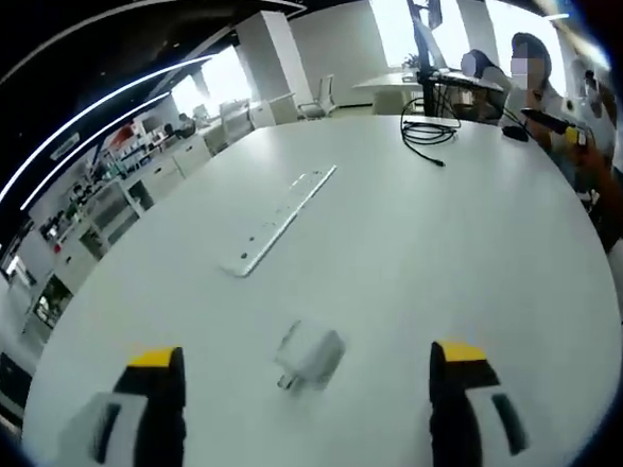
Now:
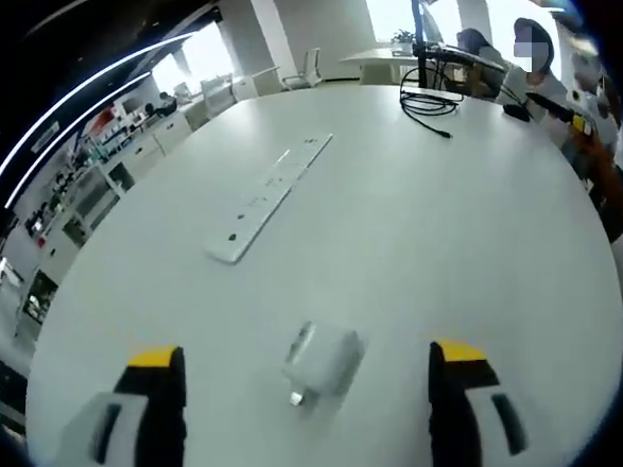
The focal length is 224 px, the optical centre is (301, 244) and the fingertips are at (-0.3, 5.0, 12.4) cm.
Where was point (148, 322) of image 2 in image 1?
[159, 327]
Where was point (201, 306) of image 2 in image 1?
[211, 312]
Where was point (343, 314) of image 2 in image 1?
[339, 319]
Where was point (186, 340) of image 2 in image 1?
[190, 344]
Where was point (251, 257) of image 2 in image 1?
[258, 272]
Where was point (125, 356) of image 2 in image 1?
[128, 357]
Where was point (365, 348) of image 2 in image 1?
[346, 344]
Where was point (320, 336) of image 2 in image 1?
[305, 331]
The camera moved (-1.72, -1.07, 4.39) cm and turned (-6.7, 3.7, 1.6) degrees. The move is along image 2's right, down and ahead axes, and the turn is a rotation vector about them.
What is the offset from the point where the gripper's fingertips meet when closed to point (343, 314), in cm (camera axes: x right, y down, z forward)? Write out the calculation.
In image 1: (339, 319)
Lens distortion: small
Corrected for the turn = (339, 319) rotated by (6.7, -3.7, -1.6) degrees = (325, 289)
Disparity in y = 289 - 314 = -25 px
Pixels from centre = 289 - 244 = 45 px
Depth = (focal length × move down - pixels from centre × move ahead) / disparity = (224 × (-1.07) - 45 × 4.39) / (-25) = (-239.68 - 197.55) / (-25) = -437.23 / (-25) = 17.5 cm
Right of the camera ≈ 3.4 cm
Down from the camera ≈ 5.7 cm
Offset = (right, down, depth) - fingertips = (3.4, 5.7, 17.5) - (-0.3, 5.0, 12.4) = (3.7, 0.7, 5.1) cm
Between the fingers? no
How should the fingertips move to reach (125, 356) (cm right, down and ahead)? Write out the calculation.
In image 1: (128, 357)
Lens distortion: too large to triangulate
Depth ≈ 18.7 cm
Right of the camera ≈ -21.9 cm
Down from the camera ≈ 13.8 cm
Offset = (right, down, depth) - fingertips = (-21.9, 13.8, 18.7) - (-0.3, 5.0, 12.4) = (-21.6, 8.8, 6.3) cm
Between the fingers? no
